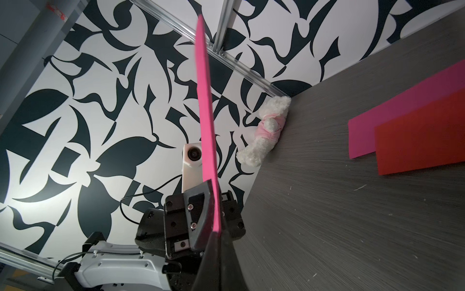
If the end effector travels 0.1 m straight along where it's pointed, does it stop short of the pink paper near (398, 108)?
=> yes
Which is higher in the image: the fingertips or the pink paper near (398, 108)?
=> the pink paper near (398, 108)
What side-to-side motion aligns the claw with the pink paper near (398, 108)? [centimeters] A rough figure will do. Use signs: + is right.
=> +32
